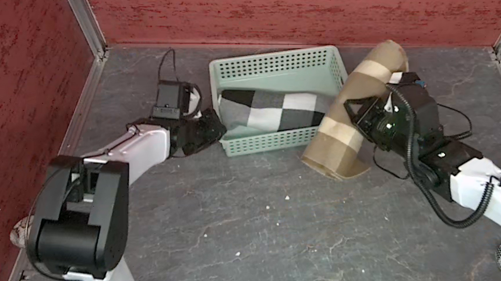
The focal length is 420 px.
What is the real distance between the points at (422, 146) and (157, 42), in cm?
90.6
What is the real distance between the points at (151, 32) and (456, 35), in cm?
89.2
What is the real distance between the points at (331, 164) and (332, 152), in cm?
2.4
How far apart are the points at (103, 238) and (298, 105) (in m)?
0.587
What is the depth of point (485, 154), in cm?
101.8
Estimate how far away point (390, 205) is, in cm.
93.5
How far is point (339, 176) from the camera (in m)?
0.777
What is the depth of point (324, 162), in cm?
77.8
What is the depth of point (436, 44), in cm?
127.2
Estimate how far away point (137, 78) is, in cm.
116.3
